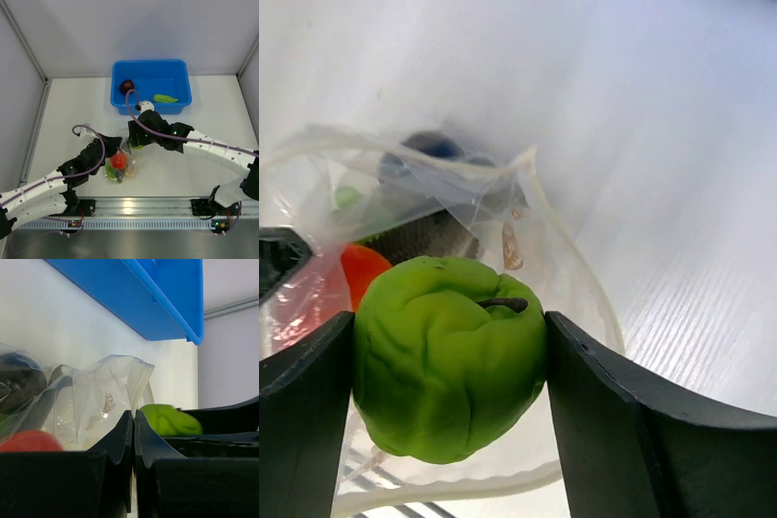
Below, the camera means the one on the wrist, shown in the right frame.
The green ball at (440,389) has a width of 5.8cm.
